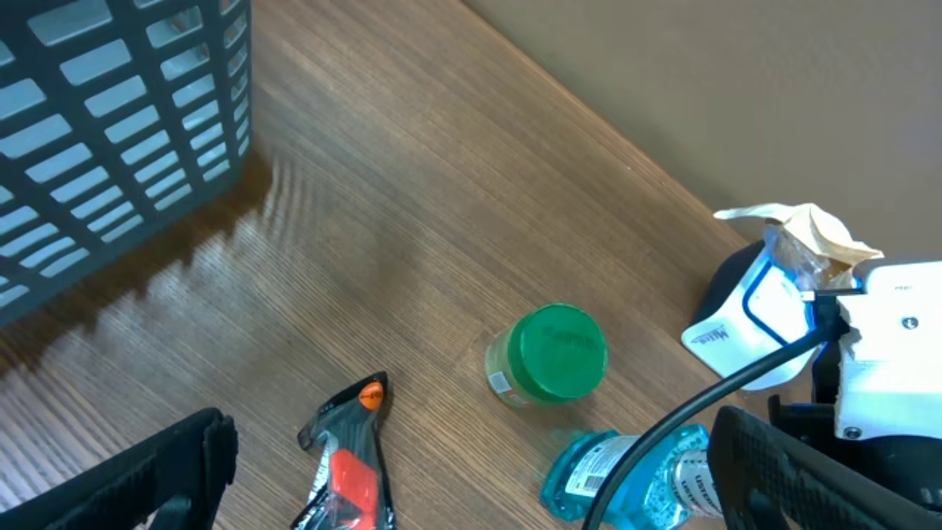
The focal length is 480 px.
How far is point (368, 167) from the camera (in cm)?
43.1
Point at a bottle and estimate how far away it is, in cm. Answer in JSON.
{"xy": [666, 493], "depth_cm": 25.7}
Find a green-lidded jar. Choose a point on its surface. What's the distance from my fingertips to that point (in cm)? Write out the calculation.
Where the fingertips would meet: at (467, 435), depth: about 9.5 cm
Green-lidded jar: at (548, 355), depth: about 32.1 cm
Ahead = object depth - fingertip depth = 32.1 - 9.5 = 22.6 cm
Right of the fingertips: about 5.2 cm
Down from the fingertips: about 2.6 cm
Straight-line distance = sqrt(ahead^2 + right^2 + down^2) = sqrt(22.6^2 + 5.2^2 + 2.6^2) = 23.3 cm
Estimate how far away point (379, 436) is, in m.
0.353
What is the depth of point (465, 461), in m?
0.364
